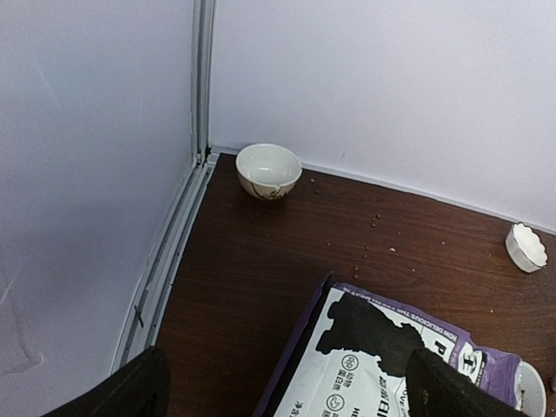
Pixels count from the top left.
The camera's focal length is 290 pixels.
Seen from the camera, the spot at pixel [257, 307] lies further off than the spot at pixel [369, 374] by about 15.3 cm.
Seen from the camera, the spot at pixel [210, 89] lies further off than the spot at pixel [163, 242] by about 7.0 cm.
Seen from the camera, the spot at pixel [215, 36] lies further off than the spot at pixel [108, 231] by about 14.4 cm.
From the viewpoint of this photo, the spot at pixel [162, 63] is 34.8 cm away.
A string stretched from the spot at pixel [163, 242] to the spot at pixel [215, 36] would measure 37.5 cm.
